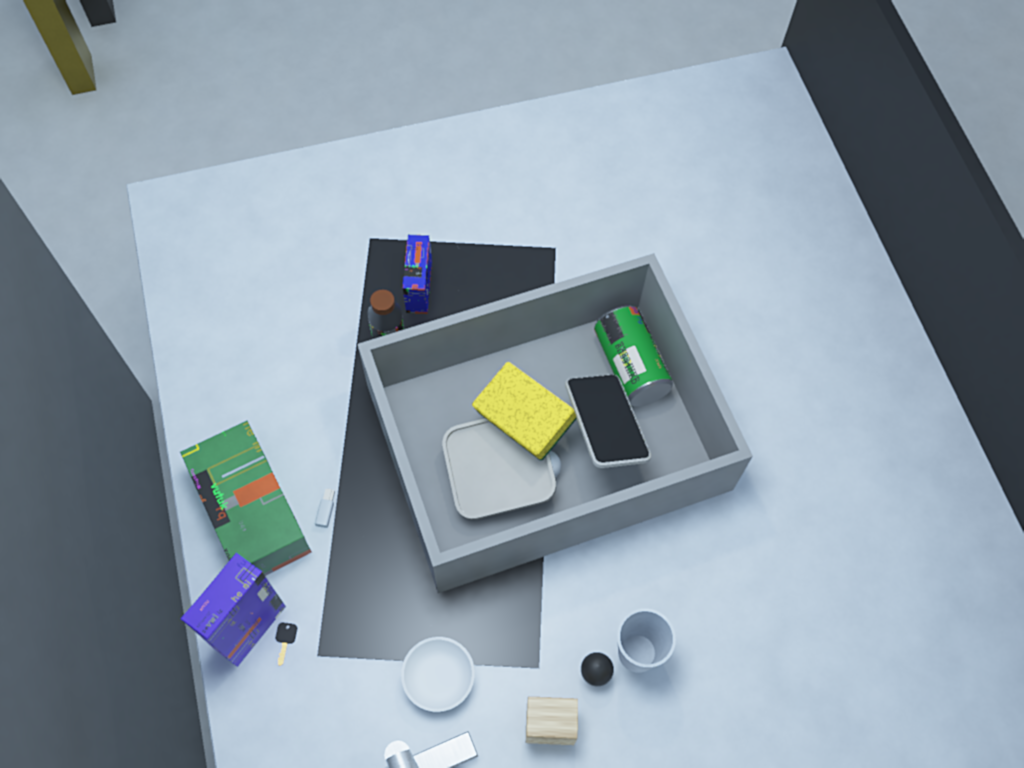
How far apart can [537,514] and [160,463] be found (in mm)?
1052

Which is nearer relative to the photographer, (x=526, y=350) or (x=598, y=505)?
(x=598, y=505)

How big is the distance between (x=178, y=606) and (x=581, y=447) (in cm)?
96.3

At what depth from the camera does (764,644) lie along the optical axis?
1.336m

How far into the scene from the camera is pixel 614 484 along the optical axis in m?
1.415

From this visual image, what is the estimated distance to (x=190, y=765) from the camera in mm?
1814

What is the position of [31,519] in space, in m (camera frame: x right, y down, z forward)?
(-0.578, 0.163, 1.324)

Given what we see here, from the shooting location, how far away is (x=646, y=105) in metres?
1.684

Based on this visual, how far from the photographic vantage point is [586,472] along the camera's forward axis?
1422 mm

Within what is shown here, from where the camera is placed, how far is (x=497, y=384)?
1382mm

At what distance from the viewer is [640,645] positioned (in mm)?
1329

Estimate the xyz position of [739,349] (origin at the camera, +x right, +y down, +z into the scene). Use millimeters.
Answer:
(312, -47, 1508)

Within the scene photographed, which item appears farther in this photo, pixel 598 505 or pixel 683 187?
pixel 683 187

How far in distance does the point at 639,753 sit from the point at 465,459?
409 millimetres

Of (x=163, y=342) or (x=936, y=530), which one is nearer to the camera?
(x=936, y=530)

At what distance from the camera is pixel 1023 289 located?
128.0 cm

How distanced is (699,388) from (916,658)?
41.7cm
